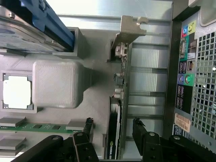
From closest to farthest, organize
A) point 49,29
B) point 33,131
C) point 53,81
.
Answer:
point 53,81 < point 49,29 < point 33,131

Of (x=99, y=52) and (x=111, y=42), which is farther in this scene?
(x=99, y=52)

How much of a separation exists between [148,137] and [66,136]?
0.523 ft

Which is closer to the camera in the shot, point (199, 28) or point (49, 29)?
point (49, 29)

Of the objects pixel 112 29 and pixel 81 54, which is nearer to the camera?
pixel 81 54

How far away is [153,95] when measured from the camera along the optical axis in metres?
0.23

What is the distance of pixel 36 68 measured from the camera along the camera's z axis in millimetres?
77

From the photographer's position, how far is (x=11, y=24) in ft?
0.28

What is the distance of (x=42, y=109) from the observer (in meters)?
0.22

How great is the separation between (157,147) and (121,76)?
0.09 m

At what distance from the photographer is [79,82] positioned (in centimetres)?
7.9

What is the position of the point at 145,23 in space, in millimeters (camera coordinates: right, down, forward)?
(26, -42, 93)

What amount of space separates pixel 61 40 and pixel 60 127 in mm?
137

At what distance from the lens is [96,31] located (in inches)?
8.38

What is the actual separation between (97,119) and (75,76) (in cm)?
15.7

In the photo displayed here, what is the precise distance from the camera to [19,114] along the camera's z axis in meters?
0.22

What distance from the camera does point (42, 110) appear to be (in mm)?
218

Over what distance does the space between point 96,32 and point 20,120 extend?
0.18 metres

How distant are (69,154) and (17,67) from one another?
18.6 centimetres

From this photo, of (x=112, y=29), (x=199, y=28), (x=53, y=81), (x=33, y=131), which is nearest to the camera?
(x=53, y=81)

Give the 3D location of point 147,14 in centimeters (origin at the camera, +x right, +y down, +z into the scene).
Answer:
(6.5, -11.2, 21.5)

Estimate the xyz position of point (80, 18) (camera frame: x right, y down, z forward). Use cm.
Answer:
(-4.5, -10.4, 21.6)

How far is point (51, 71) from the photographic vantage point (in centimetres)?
7.6
